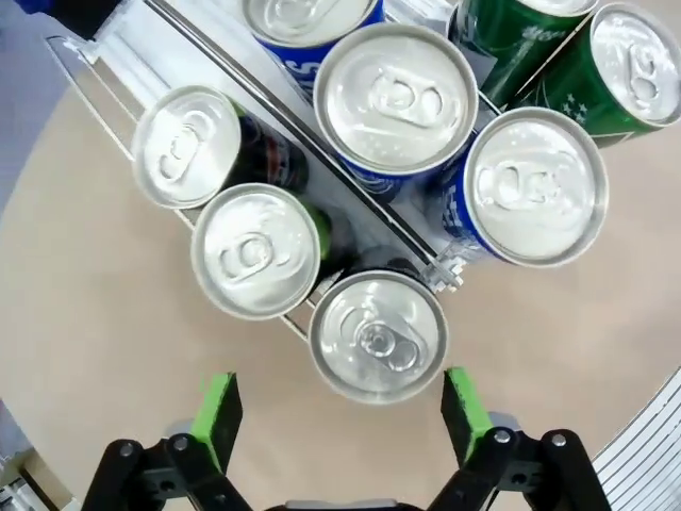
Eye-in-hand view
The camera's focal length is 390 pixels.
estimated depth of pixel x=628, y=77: 101 millimetres
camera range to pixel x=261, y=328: 279 millimetres
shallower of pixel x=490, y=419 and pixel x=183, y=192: Pixel x=490, y=419
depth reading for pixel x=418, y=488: 278 millimetres
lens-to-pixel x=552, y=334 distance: 251 millimetres
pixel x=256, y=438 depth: 291 millimetres
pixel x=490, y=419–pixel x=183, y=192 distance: 144 millimetres
